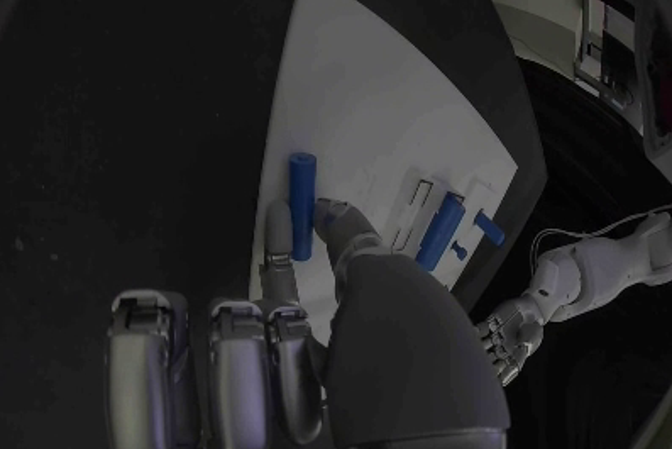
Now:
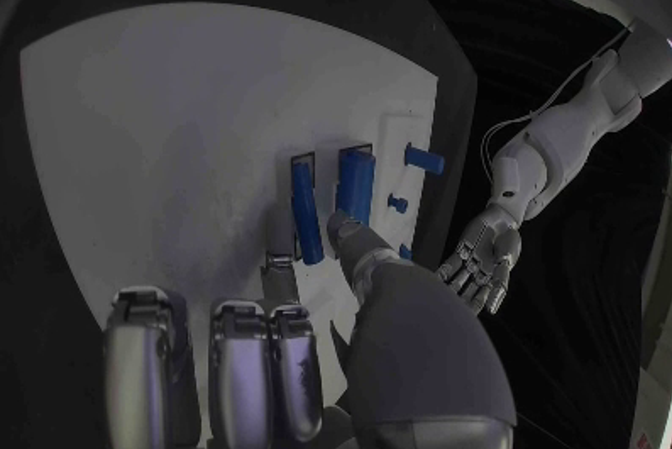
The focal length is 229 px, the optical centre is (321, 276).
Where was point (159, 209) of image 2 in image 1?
[336, 161]
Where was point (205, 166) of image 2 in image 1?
[371, 152]
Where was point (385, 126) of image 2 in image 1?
[472, 187]
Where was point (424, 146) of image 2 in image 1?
[490, 216]
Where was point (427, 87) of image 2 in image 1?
[508, 171]
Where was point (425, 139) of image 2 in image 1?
[492, 211]
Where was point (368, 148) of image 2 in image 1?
[460, 199]
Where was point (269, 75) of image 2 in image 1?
[425, 116]
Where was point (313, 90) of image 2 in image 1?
[442, 140]
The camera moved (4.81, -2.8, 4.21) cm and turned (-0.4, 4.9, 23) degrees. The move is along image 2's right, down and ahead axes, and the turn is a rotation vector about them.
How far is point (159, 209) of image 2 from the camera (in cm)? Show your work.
In image 1: (336, 161)
Lens distortion: too large to triangulate
Depth ≈ 8.6 cm
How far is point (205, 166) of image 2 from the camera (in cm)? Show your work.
In image 1: (371, 152)
Lens distortion: too large to triangulate
Depth ≈ 9.6 cm
